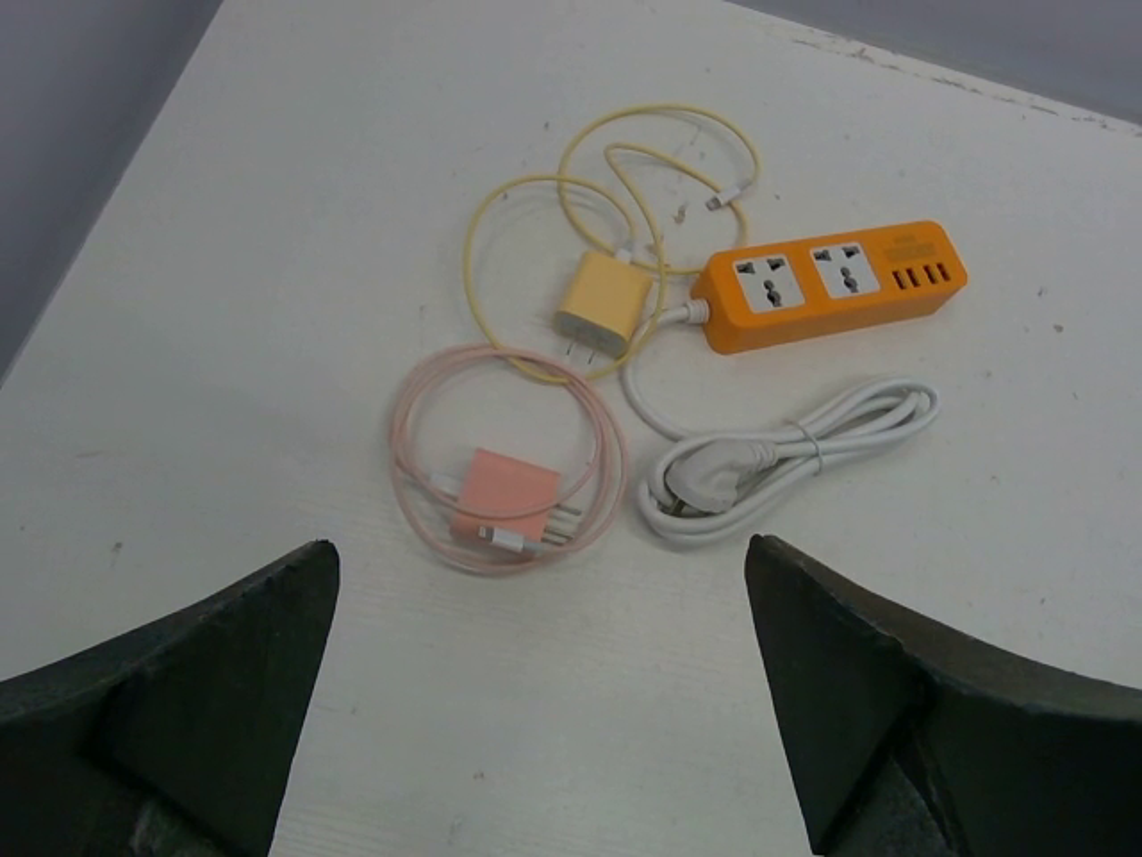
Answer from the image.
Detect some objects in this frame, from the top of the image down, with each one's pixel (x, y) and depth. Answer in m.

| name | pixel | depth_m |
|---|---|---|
| orange power strip | [759, 297] | 0.375 |
| yellow charger | [602, 307] | 0.361 |
| pink cable | [609, 459] | 0.359 |
| pink charger | [496, 484] | 0.319 |

